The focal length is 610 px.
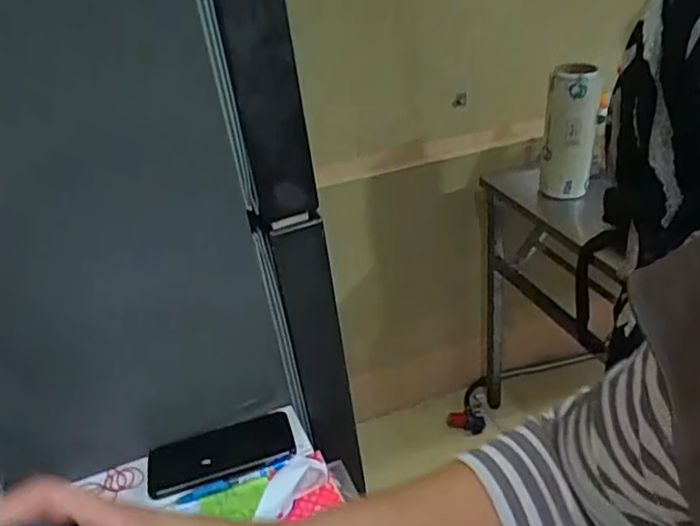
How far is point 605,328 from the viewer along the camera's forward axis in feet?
3.914

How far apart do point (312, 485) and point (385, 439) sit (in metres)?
1.016

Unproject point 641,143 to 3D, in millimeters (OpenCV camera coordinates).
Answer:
(351, -144, 736)

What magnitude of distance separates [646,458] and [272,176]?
17.79 inches

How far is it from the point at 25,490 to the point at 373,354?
1.684 metres

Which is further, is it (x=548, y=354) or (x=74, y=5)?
(x=548, y=354)

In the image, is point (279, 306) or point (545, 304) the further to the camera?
point (545, 304)

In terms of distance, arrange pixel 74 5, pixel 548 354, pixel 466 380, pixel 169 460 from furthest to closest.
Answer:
pixel 466 380
pixel 548 354
pixel 169 460
pixel 74 5

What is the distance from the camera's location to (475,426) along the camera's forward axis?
170.1 cm

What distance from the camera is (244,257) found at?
667mm

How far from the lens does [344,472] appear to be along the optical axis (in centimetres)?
76.8

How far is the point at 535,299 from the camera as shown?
145.0cm

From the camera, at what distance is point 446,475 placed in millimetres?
376

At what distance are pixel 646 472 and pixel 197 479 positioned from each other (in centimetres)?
49.4

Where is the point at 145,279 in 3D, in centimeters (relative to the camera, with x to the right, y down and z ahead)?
(-23.0, 1.9, 68.4)

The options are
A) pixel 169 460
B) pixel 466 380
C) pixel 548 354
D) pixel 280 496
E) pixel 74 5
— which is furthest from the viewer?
pixel 466 380

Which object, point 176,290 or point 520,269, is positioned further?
point 520,269

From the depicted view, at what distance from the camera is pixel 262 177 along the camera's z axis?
634 mm

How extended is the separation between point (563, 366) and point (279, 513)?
59.51 inches

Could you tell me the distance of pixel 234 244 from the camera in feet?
2.145

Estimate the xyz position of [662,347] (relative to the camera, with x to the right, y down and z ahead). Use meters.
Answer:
(0.139, 0.037, 0.271)

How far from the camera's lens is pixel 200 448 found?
69.5 cm

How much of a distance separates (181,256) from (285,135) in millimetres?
173
